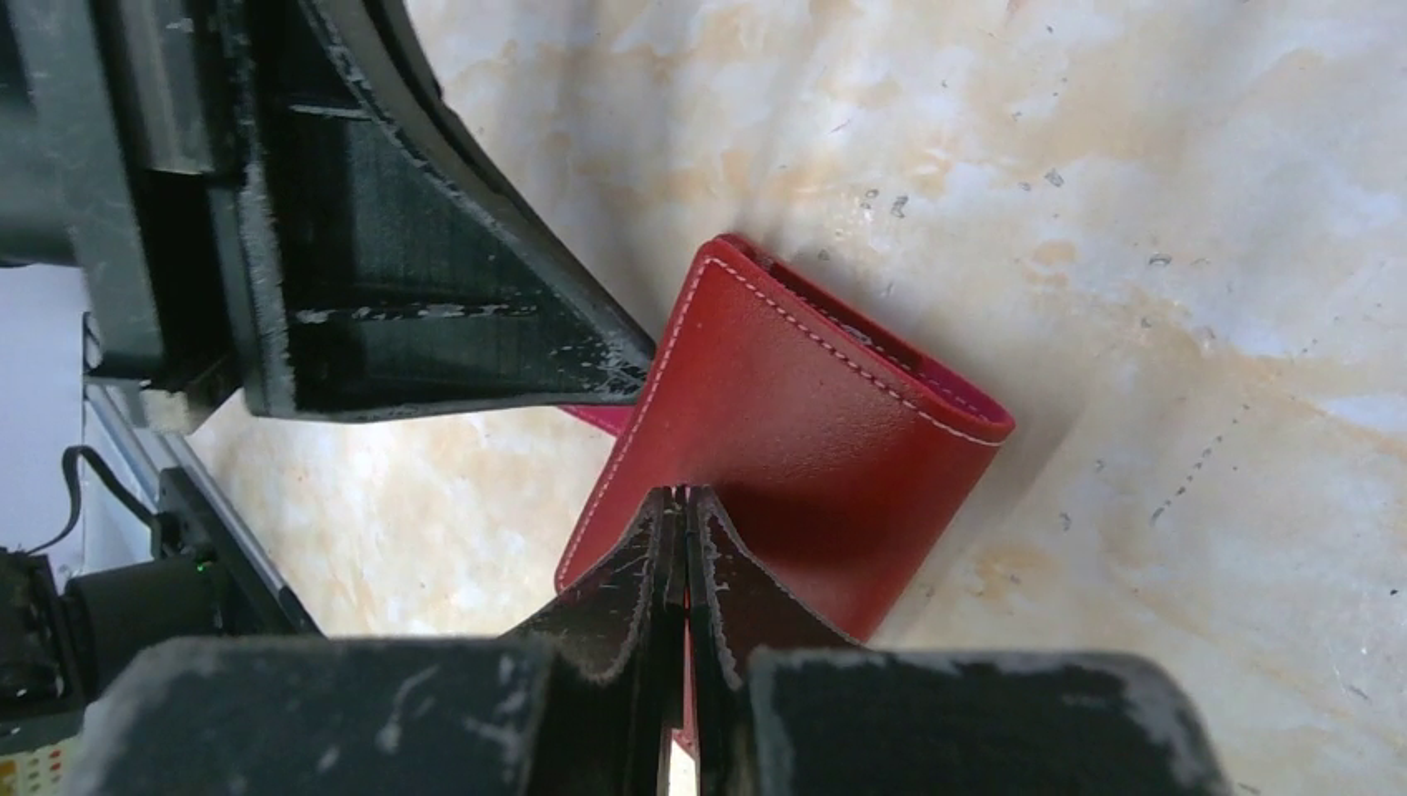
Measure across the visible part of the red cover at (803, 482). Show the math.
True span ≈ 6.9 cm
Edges: (637, 408), (933, 540)
Span in pixels = sqrt((933 - 637)^2 + (540 - 408)^2) = 324 px
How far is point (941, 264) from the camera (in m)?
0.138
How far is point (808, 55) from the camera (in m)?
0.151
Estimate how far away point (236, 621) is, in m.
0.376
